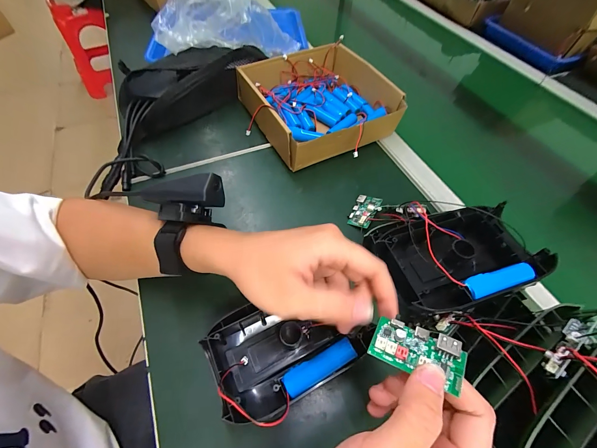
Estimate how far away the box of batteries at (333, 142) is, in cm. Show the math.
Edge pixels: (258, 128), (389, 79)
True size: about 23.6 cm
Apparent size = sqrt((389 - 258)^2 + (128 - 79)^2) = 140 px
Focal length: about 270 px
Distance from the camera = focal length * true size / apparent size = 270 * 23.6 / 140 = 45.5 cm
